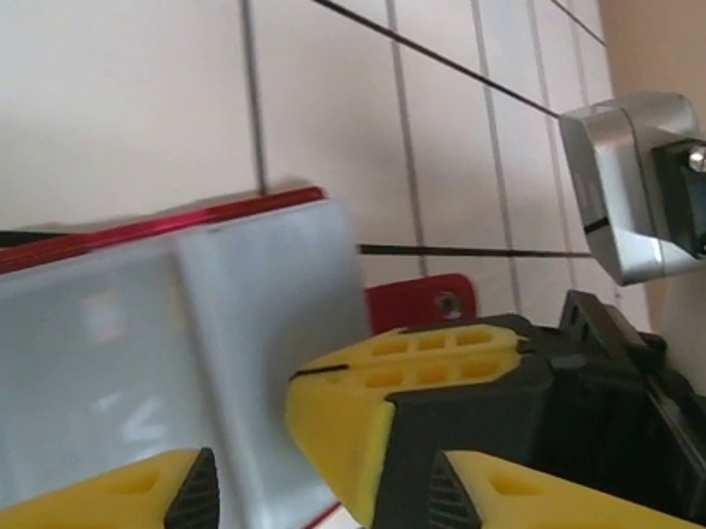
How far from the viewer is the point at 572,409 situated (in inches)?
6.48

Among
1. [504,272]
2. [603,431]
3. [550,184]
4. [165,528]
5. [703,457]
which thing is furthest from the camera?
[550,184]

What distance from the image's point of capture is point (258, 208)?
21.2 centimetres

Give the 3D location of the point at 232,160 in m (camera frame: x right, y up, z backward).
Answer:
(-0.038, 0.033, -0.212)

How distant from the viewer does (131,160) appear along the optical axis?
7.09 inches

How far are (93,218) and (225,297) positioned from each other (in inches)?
1.63

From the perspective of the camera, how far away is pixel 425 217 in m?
0.31

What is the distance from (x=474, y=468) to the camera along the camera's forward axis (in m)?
0.09

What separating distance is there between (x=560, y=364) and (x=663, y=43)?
0.60m

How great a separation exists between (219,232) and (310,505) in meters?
0.09

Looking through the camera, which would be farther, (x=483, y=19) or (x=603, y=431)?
(x=483, y=19)

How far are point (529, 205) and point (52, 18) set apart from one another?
31.4 cm

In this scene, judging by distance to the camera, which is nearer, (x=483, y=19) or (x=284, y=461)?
(x=284, y=461)

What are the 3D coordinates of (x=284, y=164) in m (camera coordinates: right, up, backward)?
(-0.024, 0.035, -0.233)

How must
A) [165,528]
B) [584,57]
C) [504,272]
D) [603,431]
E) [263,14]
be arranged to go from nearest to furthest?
1. [165,528]
2. [603,431]
3. [263,14]
4. [504,272]
5. [584,57]

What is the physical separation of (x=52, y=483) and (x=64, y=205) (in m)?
0.07

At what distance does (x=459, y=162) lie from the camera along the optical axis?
0.35 m

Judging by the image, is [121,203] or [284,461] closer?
[121,203]

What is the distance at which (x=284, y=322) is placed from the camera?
0.20 meters

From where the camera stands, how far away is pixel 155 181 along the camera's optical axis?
186mm

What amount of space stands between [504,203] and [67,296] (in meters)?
0.28

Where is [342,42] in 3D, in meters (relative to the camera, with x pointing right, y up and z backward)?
(-0.004, 0.091, -0.274)

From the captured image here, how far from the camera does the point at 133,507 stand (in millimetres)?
73
